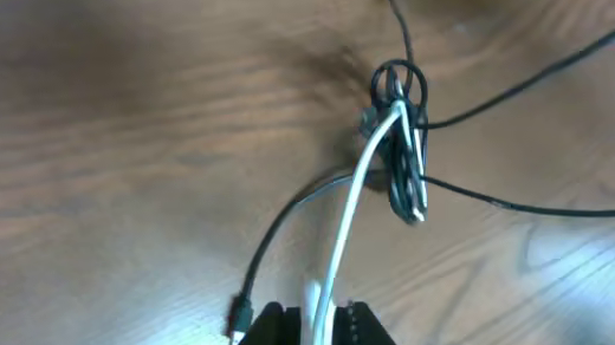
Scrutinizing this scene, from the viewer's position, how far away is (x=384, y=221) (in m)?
0.34

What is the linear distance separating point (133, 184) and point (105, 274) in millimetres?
62

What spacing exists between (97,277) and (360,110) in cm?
24.2

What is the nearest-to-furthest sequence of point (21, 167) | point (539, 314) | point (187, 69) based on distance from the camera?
point (21, 167) < point (187, 69) < point (539, 314)

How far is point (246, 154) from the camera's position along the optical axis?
0.987 ft

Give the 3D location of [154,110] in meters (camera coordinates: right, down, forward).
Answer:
(-0.110, -0.044, 0.280)

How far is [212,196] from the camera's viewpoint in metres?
0.29

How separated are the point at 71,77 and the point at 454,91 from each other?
335mm

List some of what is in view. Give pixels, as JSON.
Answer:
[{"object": "white cable", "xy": [349, 212]}]

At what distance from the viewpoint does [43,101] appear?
0.26 metres

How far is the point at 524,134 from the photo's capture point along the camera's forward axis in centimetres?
42.1

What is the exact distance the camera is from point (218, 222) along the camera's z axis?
28.5cm

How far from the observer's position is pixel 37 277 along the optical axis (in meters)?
0.24

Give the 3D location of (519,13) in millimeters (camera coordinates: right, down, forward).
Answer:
(248, -185, 446)

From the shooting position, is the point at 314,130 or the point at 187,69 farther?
the point at 314,130

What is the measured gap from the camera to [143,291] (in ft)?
0.85

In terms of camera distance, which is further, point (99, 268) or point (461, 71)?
point (461, 71)

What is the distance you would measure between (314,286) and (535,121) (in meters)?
0.32
